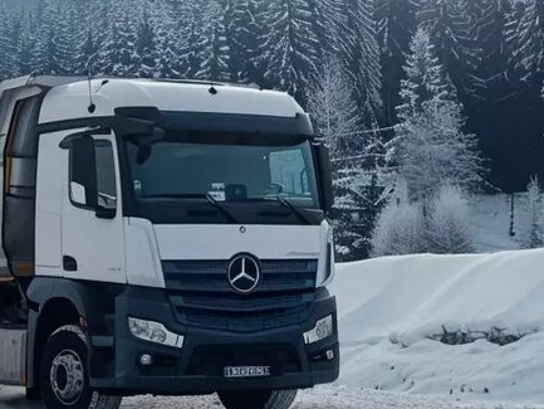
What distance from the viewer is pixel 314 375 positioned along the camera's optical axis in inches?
579

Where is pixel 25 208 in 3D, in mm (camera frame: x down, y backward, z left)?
(42, -15156, 2674)

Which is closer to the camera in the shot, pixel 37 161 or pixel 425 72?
pixel 37 161

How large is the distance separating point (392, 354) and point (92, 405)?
6.56 metres

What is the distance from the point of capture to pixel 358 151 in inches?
3016

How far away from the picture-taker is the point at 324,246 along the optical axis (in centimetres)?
1491

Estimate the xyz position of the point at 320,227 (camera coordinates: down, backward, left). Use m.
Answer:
(0.24, -14.86, -0.51)

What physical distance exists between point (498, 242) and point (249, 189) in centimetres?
6090

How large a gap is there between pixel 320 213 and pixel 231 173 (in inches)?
43.1

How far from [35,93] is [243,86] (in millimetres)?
2277

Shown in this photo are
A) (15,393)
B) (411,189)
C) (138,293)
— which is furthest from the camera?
(411,189)

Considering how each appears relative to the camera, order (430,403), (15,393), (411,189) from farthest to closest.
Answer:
(411,189) → (15,393) → (430,403)

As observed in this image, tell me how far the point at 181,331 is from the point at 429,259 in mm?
9734

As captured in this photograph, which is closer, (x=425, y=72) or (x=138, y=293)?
(x=138, y=293)

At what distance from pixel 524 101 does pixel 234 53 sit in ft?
54.3

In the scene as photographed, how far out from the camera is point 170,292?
13.8 m

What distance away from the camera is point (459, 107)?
76.8m

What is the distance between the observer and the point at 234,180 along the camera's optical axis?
14.4m

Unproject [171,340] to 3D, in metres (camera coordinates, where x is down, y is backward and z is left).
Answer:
(1.33, -13.78, 0.99)

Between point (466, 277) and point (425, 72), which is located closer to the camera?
point (466, 277)

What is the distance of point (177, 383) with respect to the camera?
546 inches

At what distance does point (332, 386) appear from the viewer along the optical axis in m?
19.6

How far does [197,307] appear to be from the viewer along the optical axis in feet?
45.9
